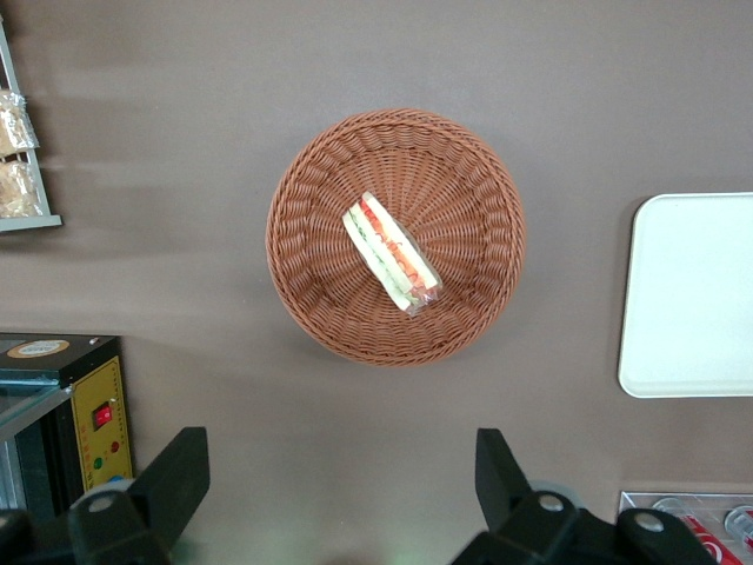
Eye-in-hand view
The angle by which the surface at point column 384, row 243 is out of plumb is 49 deg.
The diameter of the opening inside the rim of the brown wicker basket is 27.4 cm.
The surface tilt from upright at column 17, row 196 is 74 deg.
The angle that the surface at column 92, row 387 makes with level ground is 89 deg.
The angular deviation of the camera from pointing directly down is 12 deg.
